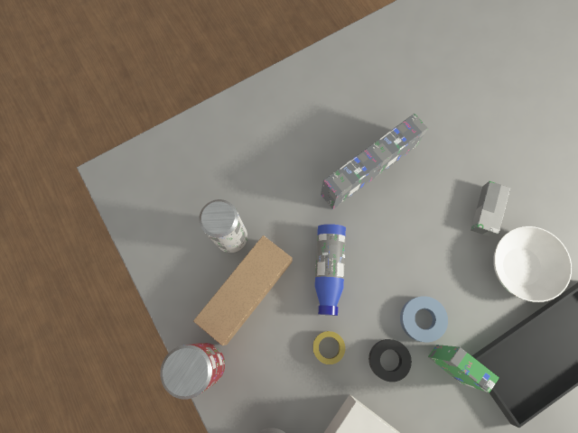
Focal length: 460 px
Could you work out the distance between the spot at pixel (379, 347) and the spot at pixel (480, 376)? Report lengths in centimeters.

15 cm

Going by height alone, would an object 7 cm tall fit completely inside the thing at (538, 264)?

no

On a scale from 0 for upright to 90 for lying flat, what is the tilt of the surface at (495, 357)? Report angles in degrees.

90°

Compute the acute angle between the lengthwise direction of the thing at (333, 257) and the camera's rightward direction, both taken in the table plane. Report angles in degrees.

86°

